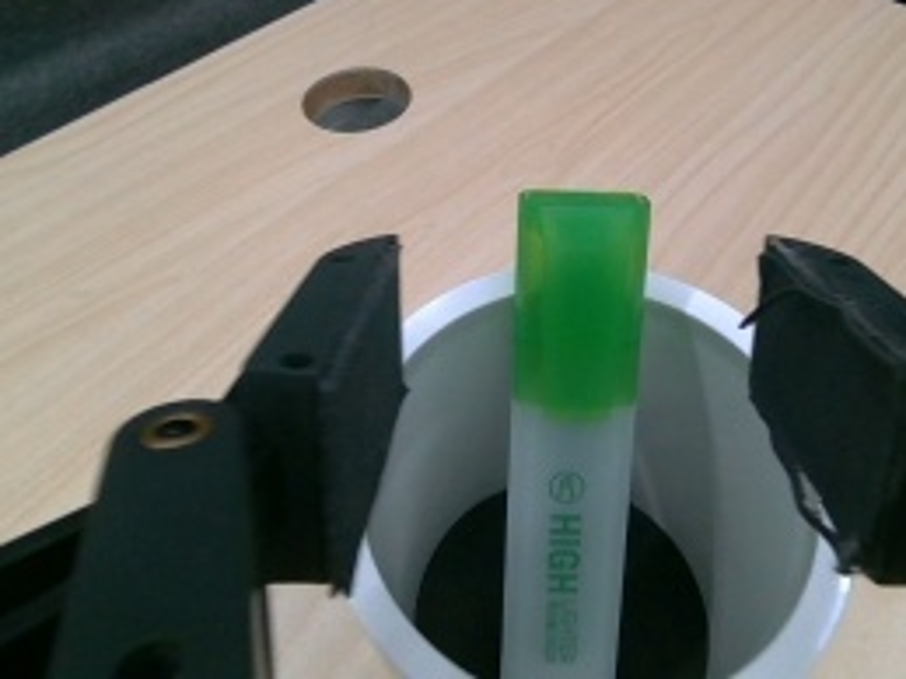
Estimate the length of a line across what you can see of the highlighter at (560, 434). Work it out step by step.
Actual span ≈ 1.9 cm
Endpoints: (513, 432), (632, 439)
Span in pixels = √((632 − 513)² + (439 − 432)²) = 119 px
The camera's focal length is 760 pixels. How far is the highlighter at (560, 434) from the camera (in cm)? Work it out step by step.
Depth = focal length × actual span / span in pixels = 760 × 1.9 / 119 = 12.1 cm
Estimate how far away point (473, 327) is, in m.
0.150
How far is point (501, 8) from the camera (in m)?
0.407
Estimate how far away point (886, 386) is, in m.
0.072
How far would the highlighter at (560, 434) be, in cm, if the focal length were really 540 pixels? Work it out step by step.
Depth = focal length × actual span / span in pixels = 540 × 1.9 / 119 = 8.6 cm
